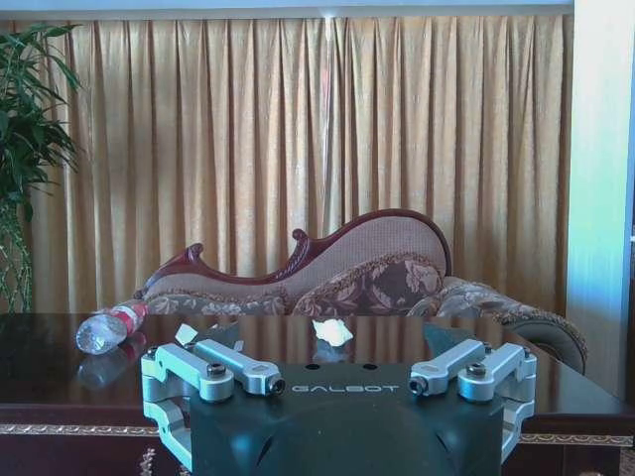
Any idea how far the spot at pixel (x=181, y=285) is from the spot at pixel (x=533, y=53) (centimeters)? That's roughly 269.4cm.
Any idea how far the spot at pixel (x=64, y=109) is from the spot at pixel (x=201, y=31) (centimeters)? That's roughly 107.1cm.
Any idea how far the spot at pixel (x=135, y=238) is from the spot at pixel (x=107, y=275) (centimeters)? That's roughly 31.9cm.
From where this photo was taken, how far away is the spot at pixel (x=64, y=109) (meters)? Approximately 2.607m.
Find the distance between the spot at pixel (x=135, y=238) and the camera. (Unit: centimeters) I'd estimate 269.3cm.
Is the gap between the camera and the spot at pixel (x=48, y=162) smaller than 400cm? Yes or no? Yes
